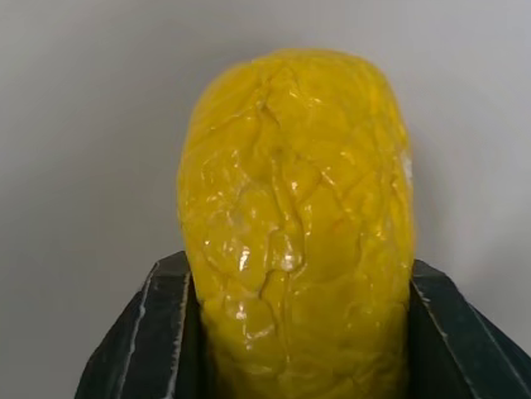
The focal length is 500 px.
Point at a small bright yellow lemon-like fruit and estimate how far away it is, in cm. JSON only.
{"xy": [295, 171], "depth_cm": 6.7}
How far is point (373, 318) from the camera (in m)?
0.066
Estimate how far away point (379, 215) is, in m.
0.067
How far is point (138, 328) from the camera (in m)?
0.066
